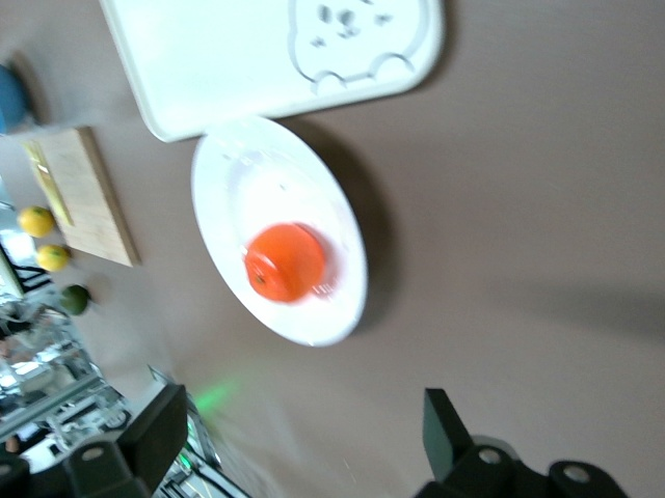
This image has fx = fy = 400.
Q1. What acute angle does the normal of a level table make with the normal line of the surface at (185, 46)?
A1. 1 deg.

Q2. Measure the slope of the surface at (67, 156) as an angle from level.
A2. 0 deg.

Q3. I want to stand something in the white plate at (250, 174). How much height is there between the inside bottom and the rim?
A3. 2.6 centimetres.

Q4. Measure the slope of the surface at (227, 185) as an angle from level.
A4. 24 deg.

